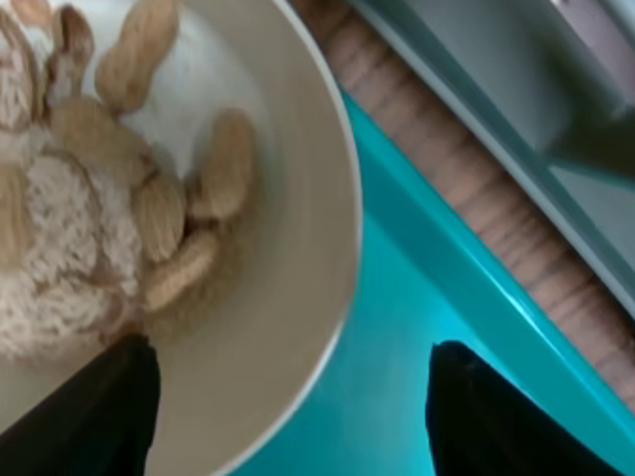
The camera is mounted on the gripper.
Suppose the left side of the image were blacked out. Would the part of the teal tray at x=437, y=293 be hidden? no
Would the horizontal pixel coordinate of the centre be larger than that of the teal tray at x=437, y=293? no
